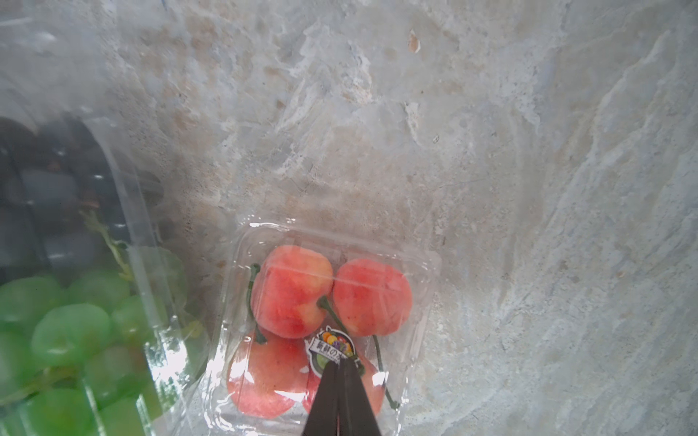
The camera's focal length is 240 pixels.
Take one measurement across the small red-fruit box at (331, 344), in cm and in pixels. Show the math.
Real size ≈ 12.7 cm
Edge pixels: (220, 319), (414, 363)
Size in pixels = √((414 − 220)² + (363 − 319)²) = 199 px
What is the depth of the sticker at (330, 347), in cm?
10.7
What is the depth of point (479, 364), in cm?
16.7
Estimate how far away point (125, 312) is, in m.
0.096
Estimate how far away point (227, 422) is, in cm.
15.0
